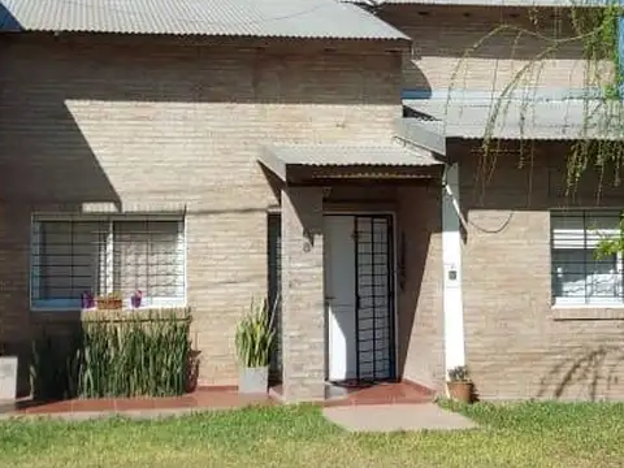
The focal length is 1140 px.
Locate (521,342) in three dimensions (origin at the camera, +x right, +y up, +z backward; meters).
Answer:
(2.42, -1.25, -13.26)

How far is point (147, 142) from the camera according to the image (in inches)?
544

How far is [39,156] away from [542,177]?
235 inches

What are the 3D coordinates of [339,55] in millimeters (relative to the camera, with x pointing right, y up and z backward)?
(357, 2284, -14439)

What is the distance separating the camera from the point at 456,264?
13130mm

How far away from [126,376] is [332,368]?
2829 millimetres

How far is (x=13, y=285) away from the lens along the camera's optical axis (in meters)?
13.4

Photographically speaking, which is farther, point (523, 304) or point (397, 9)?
point (397, 9)

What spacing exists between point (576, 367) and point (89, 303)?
581 centimetres

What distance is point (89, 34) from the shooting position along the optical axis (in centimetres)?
1343

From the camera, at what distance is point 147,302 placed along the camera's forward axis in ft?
45.7

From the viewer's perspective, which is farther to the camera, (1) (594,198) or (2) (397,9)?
(2) (397,9)

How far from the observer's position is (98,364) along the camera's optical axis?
43.2 feet

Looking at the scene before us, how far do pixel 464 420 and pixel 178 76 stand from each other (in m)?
5.44

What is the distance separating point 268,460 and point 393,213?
5.79 m

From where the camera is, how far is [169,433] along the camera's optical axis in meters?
11.1

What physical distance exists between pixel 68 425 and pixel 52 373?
173 centimetres

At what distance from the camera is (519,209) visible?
1333 cm

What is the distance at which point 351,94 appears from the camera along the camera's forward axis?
1447 centimetres

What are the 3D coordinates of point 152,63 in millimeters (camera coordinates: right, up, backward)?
(-1961, 2105, -13878)

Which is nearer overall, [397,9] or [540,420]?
[540,420]
